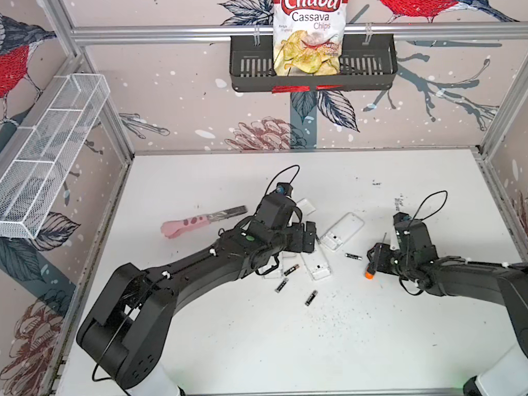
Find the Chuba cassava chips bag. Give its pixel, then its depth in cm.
(308, 29), 86.2 cm
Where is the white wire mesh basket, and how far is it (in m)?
(41, 154), 0.800 m
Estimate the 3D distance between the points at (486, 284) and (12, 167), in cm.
86.1
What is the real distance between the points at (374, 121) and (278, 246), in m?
0.632
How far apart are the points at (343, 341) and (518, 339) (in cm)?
42.1
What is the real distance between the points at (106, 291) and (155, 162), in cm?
83.1
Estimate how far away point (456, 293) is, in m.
0.652
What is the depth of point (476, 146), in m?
1.280
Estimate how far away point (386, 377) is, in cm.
82.6
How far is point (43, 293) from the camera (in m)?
0.865
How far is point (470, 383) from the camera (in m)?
0.672
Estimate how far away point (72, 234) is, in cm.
98.5
